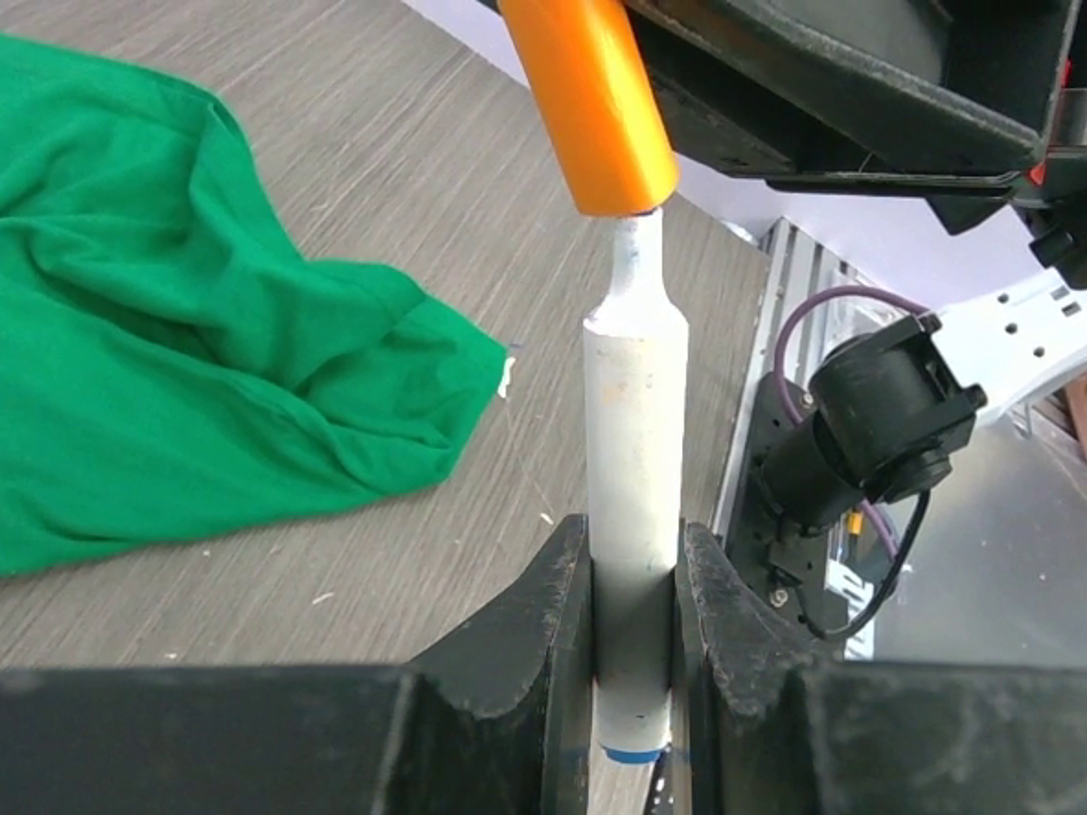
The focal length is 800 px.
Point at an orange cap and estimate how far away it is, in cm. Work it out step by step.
Position in the image: (571, 35)
Edges: (543, 117), (646, 77)
Apparent span = sqrt((646 - 543)^2 + (117 - 77)^2) = 110 px
Physical span: about 1.1 cm
Depth = focal length * physical span / apparent span = 800 * 1.1 / 110 = 8.0 cm
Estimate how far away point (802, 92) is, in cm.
9.8
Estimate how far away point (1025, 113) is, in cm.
11.3
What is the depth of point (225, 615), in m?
0.322
